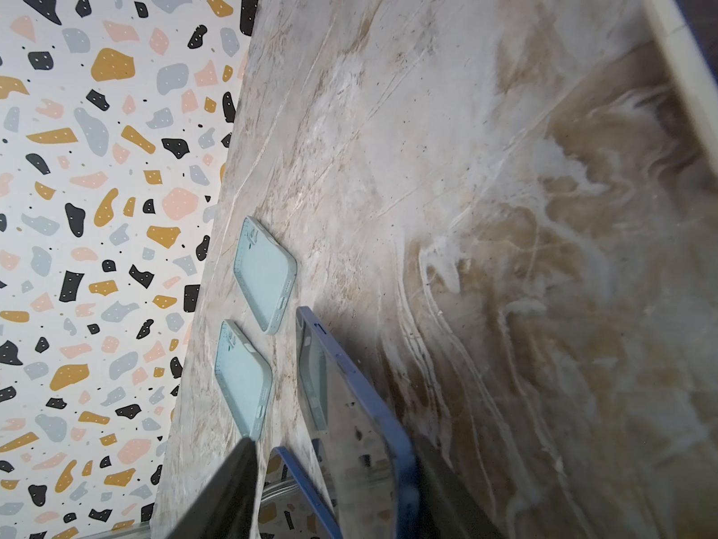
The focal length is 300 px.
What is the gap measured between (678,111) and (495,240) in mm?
59

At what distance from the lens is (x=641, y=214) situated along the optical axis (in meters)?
0.10

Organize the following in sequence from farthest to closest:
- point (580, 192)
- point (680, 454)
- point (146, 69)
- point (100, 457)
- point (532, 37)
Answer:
point (100, 457) > point (146, 69) > point (532, 37) > point (580, 192) > point (680, 454)

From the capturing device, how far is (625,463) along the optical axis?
92 mm

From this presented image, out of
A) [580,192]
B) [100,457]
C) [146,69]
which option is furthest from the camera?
[100,457]

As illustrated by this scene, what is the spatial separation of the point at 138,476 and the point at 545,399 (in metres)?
0.84

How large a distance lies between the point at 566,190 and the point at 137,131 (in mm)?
608

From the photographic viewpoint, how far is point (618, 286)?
0.331 ft

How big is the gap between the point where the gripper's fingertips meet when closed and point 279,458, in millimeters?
153

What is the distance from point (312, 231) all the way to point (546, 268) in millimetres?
174

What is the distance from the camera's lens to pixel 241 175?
0.44m

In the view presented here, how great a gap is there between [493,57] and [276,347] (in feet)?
0.80

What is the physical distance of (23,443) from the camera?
1.559 ft

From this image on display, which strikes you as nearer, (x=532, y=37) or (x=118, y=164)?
(x=532, y=37)

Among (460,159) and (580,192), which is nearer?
(580,192)

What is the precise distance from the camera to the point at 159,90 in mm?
486

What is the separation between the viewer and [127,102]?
465mm

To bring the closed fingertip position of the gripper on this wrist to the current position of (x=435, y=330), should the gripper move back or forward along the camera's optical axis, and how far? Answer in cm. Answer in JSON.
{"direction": "forward", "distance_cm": 5.3}

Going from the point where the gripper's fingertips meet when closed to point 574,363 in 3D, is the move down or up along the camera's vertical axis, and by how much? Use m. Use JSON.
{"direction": "up", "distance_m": 0.025}

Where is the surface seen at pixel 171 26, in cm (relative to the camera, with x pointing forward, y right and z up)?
(47.6, -30.6, 36.9)

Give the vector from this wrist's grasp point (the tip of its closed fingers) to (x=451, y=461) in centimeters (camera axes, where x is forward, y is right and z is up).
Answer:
(3.7, 4.7, -2.2)

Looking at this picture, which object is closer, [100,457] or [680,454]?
[680,454]

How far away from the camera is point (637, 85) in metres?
0.11

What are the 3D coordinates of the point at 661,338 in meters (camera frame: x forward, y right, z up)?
(0.092, 0.084, -0.018)

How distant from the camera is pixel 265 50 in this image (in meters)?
0.43

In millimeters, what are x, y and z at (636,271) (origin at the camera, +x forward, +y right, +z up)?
(99, 82, -1)

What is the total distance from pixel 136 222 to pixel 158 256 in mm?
66
